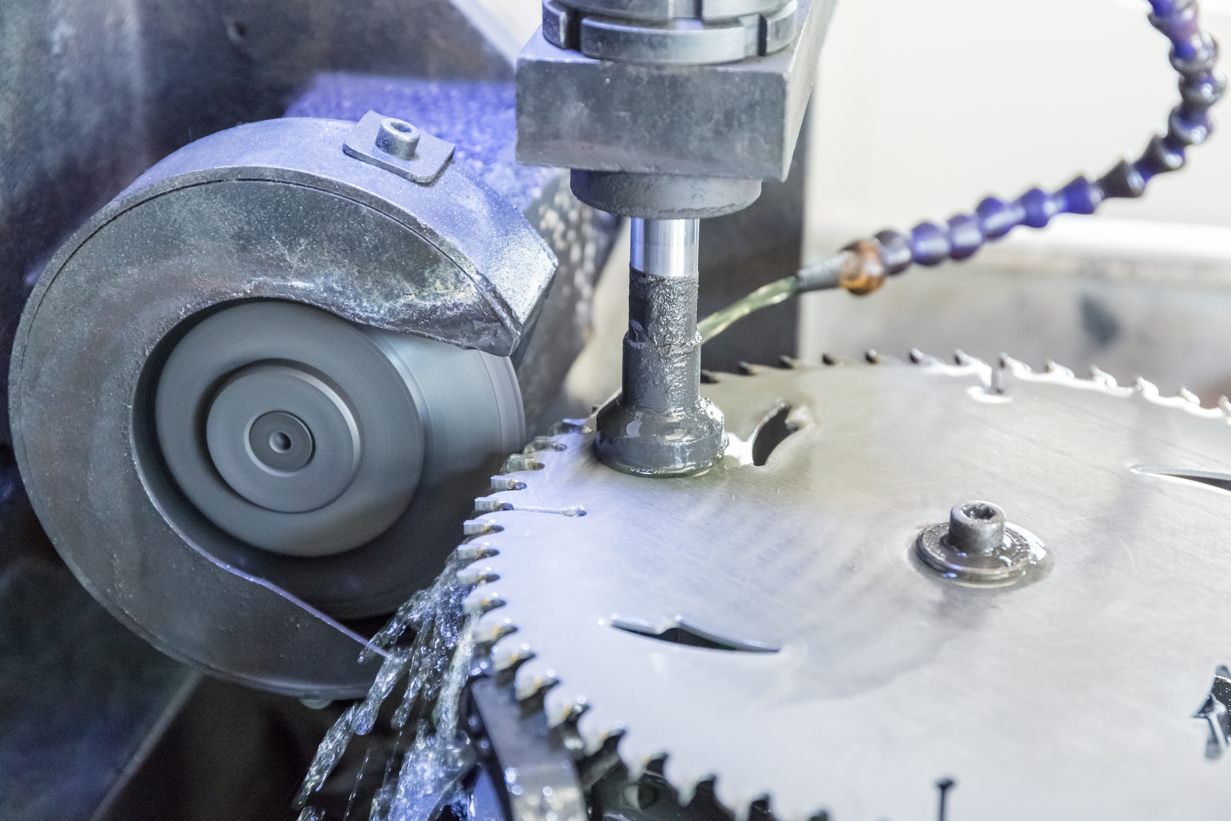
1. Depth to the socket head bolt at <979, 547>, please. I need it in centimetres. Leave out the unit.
55.9
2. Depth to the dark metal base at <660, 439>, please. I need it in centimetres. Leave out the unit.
59.6
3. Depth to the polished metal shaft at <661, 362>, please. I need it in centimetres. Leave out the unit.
59.1
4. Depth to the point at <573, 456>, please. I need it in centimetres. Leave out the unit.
61.5
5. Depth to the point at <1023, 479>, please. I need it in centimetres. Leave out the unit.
60.6
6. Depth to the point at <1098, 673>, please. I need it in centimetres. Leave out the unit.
52.0
